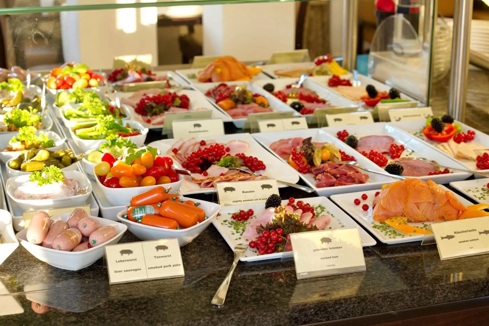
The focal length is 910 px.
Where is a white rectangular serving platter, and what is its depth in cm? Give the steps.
Pixel: (260, 207)
Opposite edges: (218, 230), (365, 230)
Apparent size = 365 - 218 = 147 px
True size ≈ 24.2 cm
Depth = focal length × true size / apparent size = 910 × 24.2 / 147 = 149.8 cm
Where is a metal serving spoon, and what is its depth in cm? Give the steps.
Pixel: (278, 181)
Opposite edges: (230, 167), (313, 192)
Apparent size = √((313 - 230)² + (192 - 167)²) = 87 px
True size ≈ 15.7 cm
Depth = focal length × true size / apparent size = 910 × 15.7 / 87 = 164.2 cm
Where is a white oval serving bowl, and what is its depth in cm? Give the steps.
Pixel: (68, 255)
Opposite edges: (27, 250), (121, 237)
Apparent size = √((121 - 27)² + (250 - 237)²) = 95 px
True size ≈ 14.0 cm
Depth = focal length × true size / apparent size = 910 × 14.0 / 95 = 134.1 cm
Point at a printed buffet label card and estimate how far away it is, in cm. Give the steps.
Pixel: (144, 261)
Opposite edges: (107, 264), (181, 258)
Apparent size = √((181 - 107)² + (264 - 258)²) = 74 px
True size ≈ 10.8 cm
Depth = focal length × true size / apparent size = 910 × 10.8 / 74 = 132.8 cm
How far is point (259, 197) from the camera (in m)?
1.587
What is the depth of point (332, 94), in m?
2.318
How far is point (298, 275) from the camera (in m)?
1.336
